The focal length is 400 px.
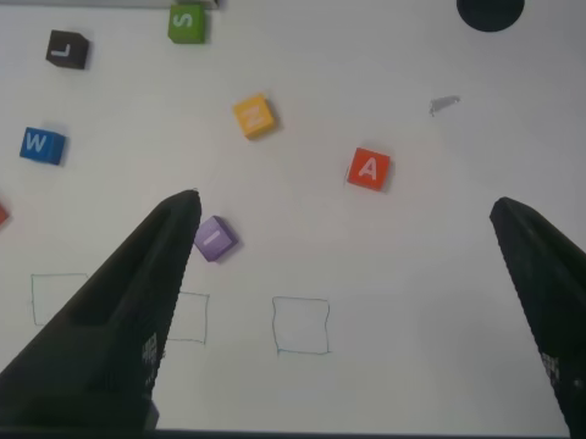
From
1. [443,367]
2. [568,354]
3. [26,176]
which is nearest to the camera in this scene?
[568,354]

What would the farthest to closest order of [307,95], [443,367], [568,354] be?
[307,95]
[443,367]
[568,354]

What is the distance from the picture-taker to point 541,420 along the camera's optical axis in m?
0.316

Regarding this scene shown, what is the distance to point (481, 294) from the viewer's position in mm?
331

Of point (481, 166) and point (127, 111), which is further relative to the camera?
point (127, 111)

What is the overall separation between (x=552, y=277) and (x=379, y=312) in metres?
0.260

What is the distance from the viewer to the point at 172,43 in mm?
387

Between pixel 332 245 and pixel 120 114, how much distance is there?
0.239 metres

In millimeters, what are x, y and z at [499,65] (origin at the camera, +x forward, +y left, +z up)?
(343, -185, 138)

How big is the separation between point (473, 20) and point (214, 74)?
0.242 metres

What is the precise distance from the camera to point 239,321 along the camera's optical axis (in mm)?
358

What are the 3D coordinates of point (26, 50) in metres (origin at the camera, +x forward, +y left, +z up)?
(0.407, 0.265, 0.168)

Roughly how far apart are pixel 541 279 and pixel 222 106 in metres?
0.330

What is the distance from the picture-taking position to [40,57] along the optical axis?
40.5cm

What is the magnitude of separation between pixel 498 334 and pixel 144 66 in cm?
40.6

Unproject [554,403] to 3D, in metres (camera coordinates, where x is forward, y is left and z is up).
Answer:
(0.316, -0.220, -0.154)

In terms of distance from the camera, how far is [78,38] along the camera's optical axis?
385mm

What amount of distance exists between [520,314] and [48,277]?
431 millimetres

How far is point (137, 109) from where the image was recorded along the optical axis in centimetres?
38.7

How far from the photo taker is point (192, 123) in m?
0.378

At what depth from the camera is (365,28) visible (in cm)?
36.2

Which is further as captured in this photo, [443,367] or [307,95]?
[307,95]

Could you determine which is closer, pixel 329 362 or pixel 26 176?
pixel 329 362
